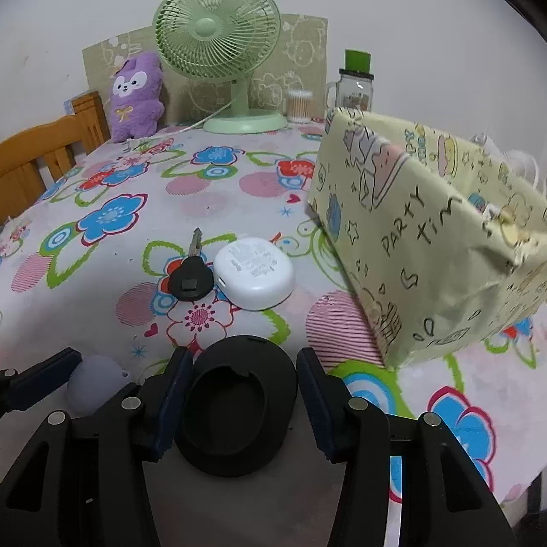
Input: How about the white oval case at 255,274, does it exceed 6 cm across? (yes/no)
Output: no
Input: Which is the far one, the black-headed key or the black round holder? Answer in a sentence.
Output: Of the two, the black-headed key and the black round holder, the farther is the black-headed key.
Input: Depth of the lavender case at 95,378 from the viewer? Answer in a sentence.
Output: The lavender case at 95,378 lies at roughly 11.8 cm from the camera.
